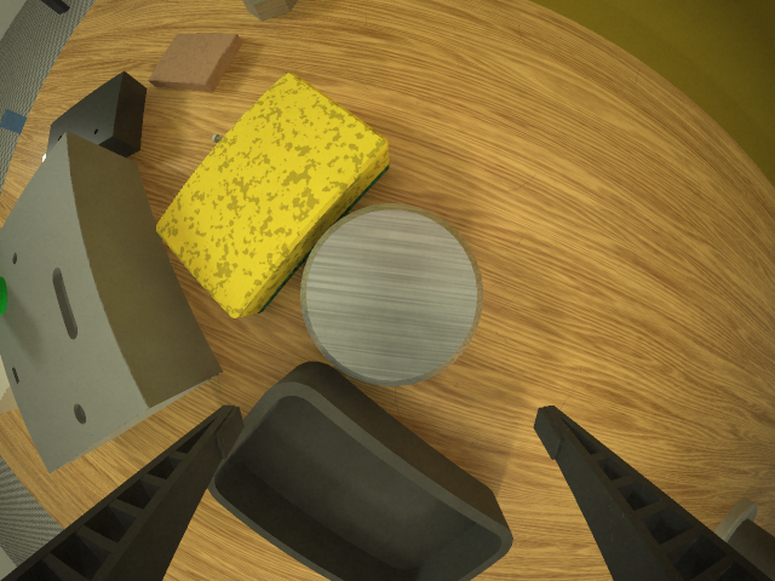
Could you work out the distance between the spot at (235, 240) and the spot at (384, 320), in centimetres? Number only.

8.1

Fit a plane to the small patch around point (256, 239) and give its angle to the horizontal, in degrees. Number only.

0

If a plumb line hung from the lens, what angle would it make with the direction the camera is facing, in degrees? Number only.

2

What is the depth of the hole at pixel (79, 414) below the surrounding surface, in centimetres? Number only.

0.5

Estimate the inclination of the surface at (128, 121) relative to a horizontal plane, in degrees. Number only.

90

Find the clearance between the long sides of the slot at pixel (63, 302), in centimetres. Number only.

1.1

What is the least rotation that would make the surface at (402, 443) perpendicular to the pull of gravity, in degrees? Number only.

90

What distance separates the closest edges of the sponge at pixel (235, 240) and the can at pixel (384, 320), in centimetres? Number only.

0.6

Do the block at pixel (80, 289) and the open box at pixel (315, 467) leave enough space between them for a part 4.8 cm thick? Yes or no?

No

